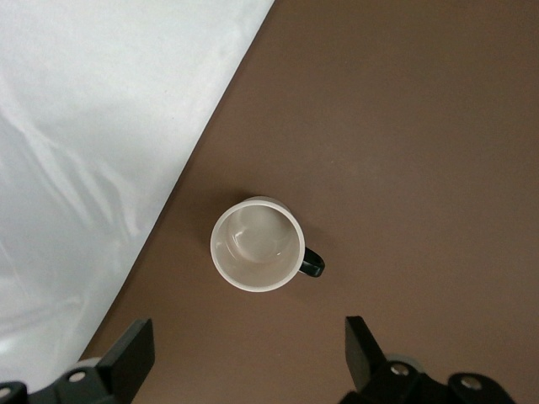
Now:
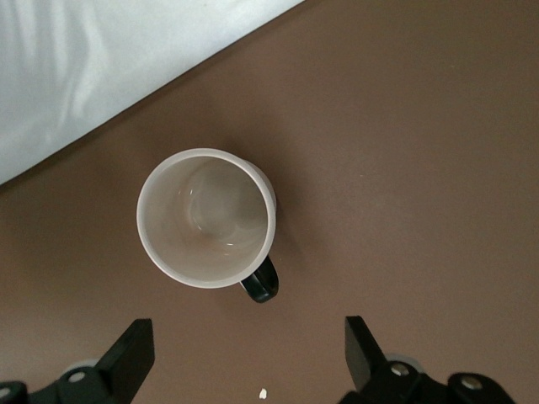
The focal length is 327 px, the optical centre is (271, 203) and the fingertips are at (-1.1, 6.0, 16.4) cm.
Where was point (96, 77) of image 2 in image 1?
[132, 203]
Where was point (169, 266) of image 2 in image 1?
[252, 286]
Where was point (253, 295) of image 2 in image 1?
[310, 273]
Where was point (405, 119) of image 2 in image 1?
[336, 109]
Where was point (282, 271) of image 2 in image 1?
[320, 250]
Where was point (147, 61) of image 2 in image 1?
[158, 173]
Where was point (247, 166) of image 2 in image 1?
[258, 201]
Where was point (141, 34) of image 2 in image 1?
[145, 159]
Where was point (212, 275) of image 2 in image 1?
[279, 277]
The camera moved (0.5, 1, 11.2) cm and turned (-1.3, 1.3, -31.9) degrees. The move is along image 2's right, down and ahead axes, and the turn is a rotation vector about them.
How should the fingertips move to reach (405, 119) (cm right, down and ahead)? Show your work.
In image 1: (336, 109)
Lens distortion: small
Corrected for the turn = (336, 109) rotated by (1.3, -1.3, 31.9) degrees = (371, 149)
Disparity in x = 371 − 405 = -34 px
Pixels from centre = 371 − 271 = 100 px
Depth = (focal length × move right − pixels from centre × move ahead) ÷ disparity = (327 × 0.5 − 100 × 11.2) ÷ (-34) = (163.5 − 1120) ÷ (-34) = -956.5 ÷ (-34) = 28.1 cm
Right of the camera = (x − centre x) × depth ÷ focal length = (405 − 271) × 28.1 ÷ 327 = 11.5 cm
Down from the camera = (y − centre y) × depth ÷ focal length = (119 − 203) × 28.1 ÷ 327 = -7.2 cm
From the fingertips = (right, down, depth) − fingertips = (11.5, -7.2, 28.1) − (-1.1, 6.0, 16.4) = (12.6, -13.2, 11.7) cm
Between the fingers? no
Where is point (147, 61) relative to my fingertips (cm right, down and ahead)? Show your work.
In image 1: (158, 173)
Lens distortion: small
Corrected for the turn = (158, 173) rotated by (1.3, -1.3, 31.9) degrees = (185, 108)
Disparity in y = 108 − 61 = 47 px
Pixels from centre = 108 − 203 = -95 px
Depth = (focal length × move down − pixels from centre × move ahead) ÷ disparity = (327 × 1 − (-95) × 11.2) ÷ 47 = (327 − (-1064)) ÷ 47 = 1391 ÷ 47 = 29.6 cm
Right of the camera ≈ -11.3 cm
Down from the camera ≈ -13.0 cm
From the fingertips = (right, down, depth) − fingertips = (-11.3, -13.0, 29.6) − (-1.1, 6.0, 16.4) = (-10.2, -19.0, 13.2) cm
Between the fingers? no
